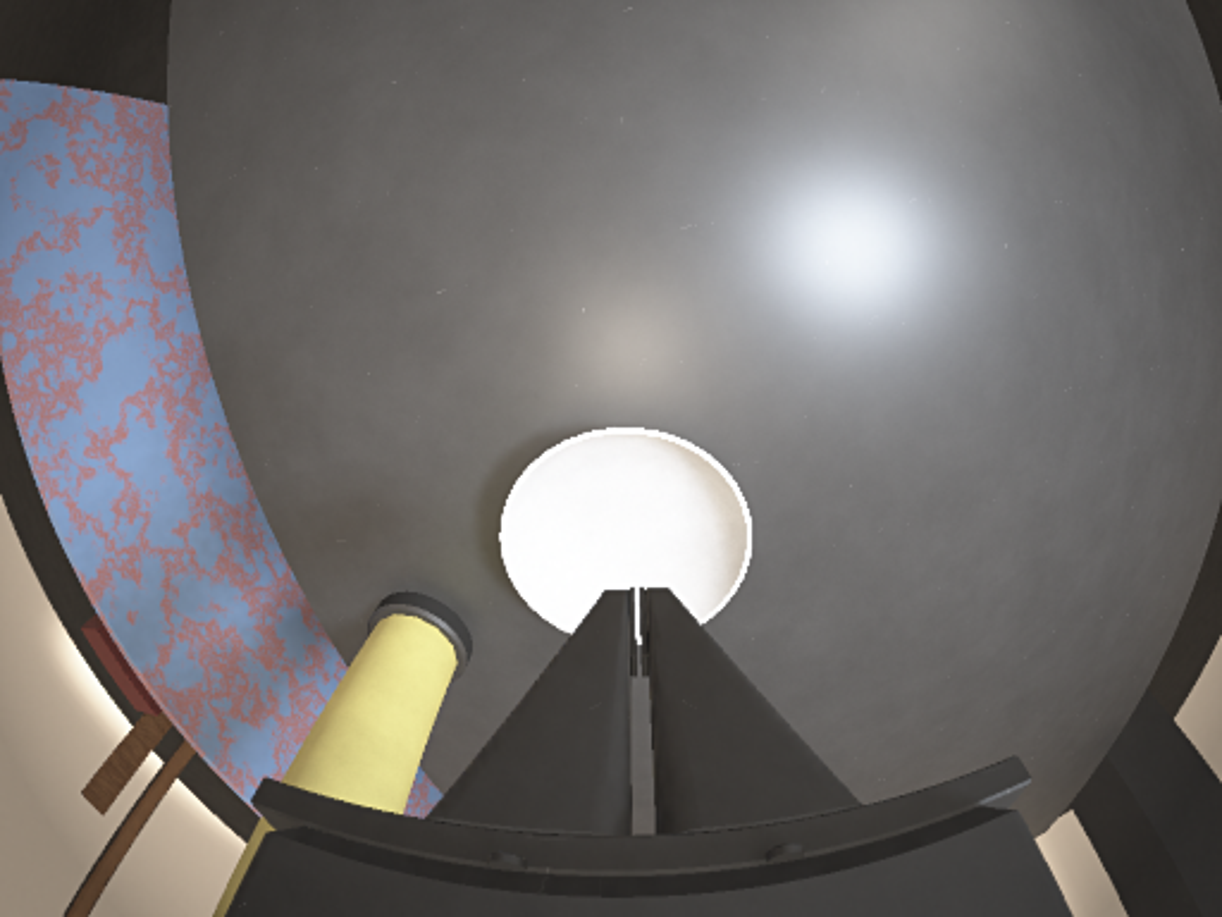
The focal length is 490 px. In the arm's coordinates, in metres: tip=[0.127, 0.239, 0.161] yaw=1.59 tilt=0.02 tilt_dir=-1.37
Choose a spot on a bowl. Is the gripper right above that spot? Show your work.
Bowl: pixel (624, 526)
Where the gripper would land: (635, 404)
Offset right in the image ≈ -0.010 m
Offset up in the image ≈ -0.082 m
Image right, in the arm's axes = (cos(yaw), sin(yaw)) = (cos(1.59), sin(1.59)) = (-0.019, 1.000)
Image up, in the arm's axes = (-sin(yaw), cos(yaw)) = (-1.000, -0.019)
Move = offset right × image right + offset up × image up = -0.010 × (-0.019, 1.000) + (-0.082) × (-1.000, -0.019) = (0.082, -0.008) m
New position = tip + move = (0.127, 0.239) + (0.082, -0.008) = (0.209, 0.231) m
Distance to move = √(0.082² + (-0.008)²) = 0.082 m
Lined up (within 0.02 m)? 0.082 ≥ 0.02, so no
